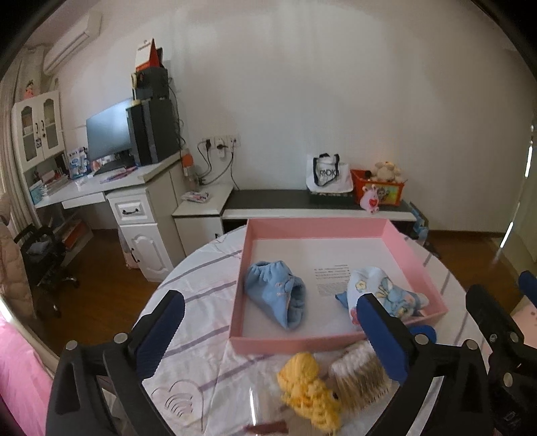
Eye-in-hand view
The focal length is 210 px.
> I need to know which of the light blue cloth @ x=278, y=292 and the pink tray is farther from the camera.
The pink tray.
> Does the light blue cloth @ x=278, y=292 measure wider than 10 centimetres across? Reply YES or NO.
NO.
